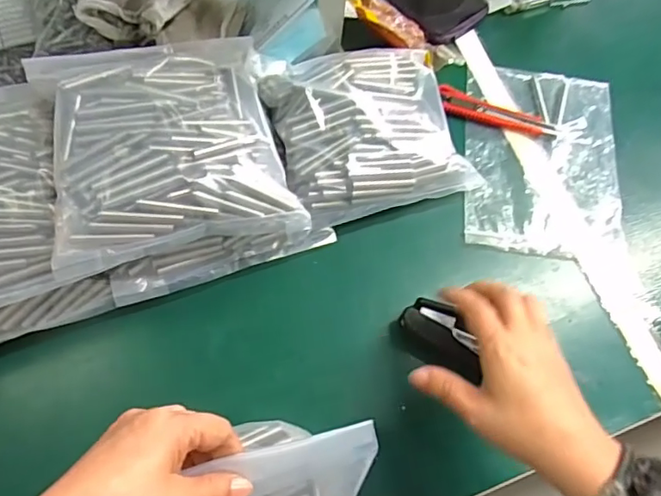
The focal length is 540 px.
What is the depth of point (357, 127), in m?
0.462
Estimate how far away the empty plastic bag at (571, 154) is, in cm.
52.3
